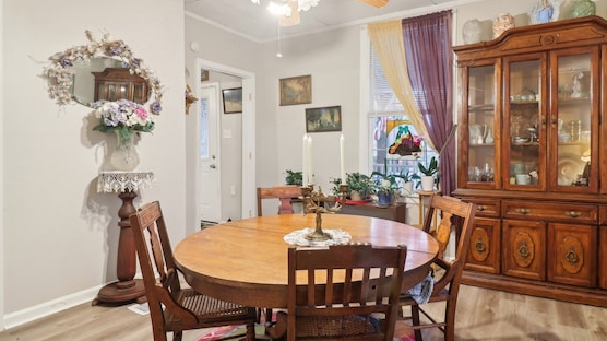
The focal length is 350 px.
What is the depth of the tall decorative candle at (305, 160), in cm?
169.1
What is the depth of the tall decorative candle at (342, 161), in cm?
178.8
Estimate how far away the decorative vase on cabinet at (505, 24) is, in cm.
324.2
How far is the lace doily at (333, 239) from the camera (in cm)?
175.6
